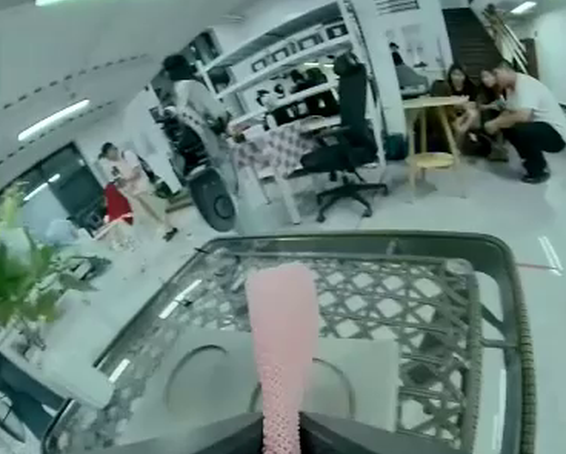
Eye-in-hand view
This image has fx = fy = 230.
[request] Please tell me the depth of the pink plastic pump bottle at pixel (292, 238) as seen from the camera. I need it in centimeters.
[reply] not in this picture
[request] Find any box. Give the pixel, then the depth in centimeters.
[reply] (199, 373), 19.5 cm
